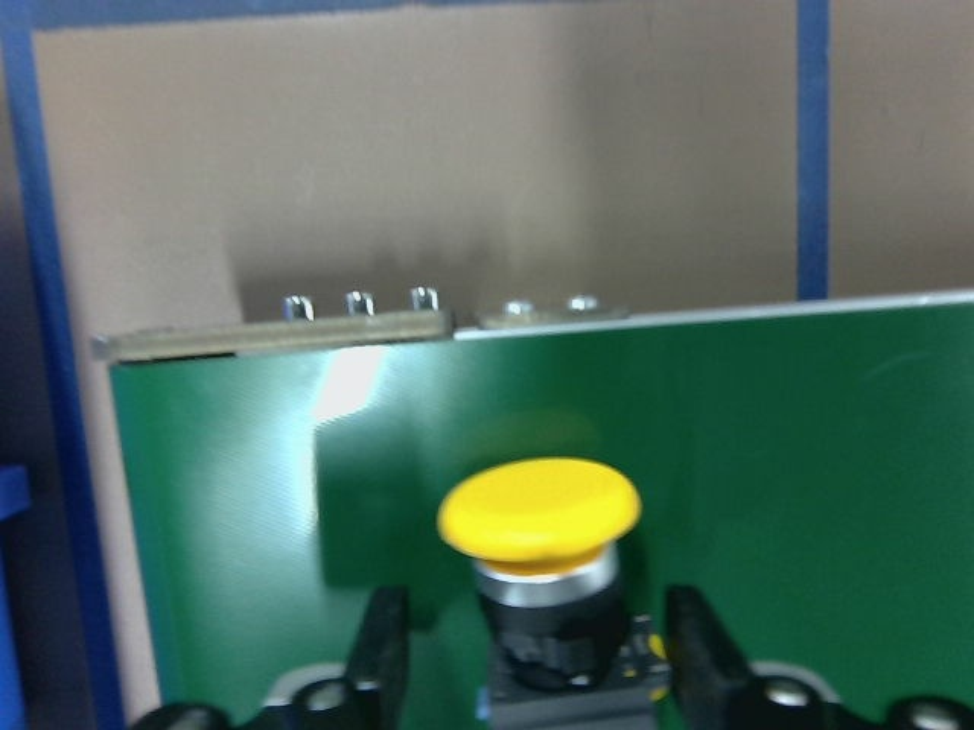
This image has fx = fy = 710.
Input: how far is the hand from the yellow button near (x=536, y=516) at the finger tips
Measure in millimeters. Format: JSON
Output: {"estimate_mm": 44}
